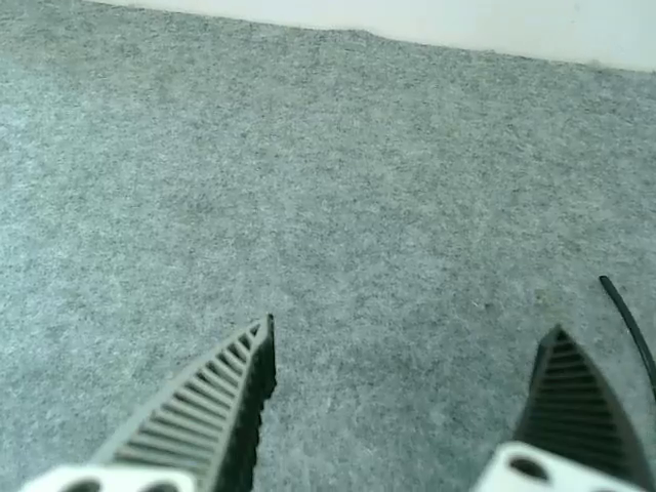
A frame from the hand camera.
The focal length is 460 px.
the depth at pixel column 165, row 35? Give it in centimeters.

approximately 29.7 centimeters

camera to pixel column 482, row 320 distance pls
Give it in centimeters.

approximately 21.7 centimeters

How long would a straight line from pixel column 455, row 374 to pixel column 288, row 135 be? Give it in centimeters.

approximately 15.4 centimeters

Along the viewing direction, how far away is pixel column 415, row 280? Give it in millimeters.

approximately 226 millimeters

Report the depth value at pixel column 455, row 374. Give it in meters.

approximately 0.206 meters

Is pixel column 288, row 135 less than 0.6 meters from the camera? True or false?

true

